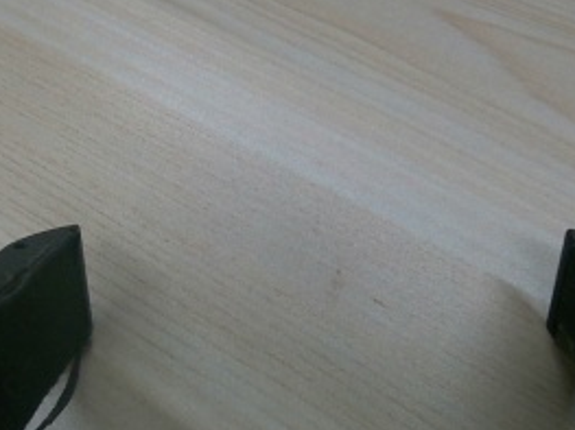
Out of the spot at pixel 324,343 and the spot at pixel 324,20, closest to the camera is the spot at pixel 324,343.
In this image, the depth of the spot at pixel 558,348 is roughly ninety-seven millimetres.
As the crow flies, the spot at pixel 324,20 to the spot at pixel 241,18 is twenty-four millimetres.
